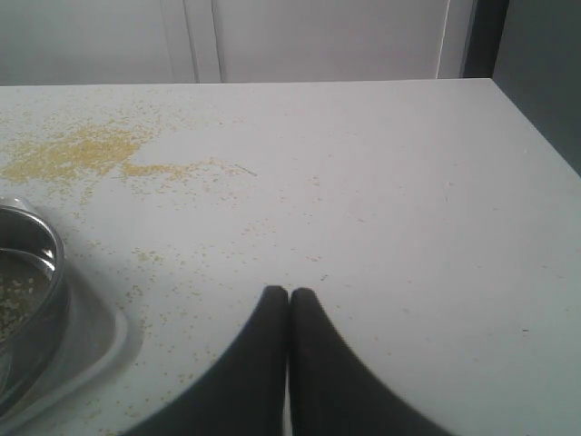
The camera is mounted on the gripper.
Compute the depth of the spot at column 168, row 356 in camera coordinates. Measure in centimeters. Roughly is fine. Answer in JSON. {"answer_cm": 30}
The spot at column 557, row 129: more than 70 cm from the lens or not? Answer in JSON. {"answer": false}
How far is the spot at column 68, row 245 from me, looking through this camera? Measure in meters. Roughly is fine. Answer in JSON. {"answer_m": 0.40}
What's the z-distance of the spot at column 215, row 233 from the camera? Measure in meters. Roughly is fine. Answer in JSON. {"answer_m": 0.40}
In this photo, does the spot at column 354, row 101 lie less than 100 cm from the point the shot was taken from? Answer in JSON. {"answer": true}
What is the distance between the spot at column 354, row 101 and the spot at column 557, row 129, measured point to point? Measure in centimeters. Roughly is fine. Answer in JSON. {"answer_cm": 25}
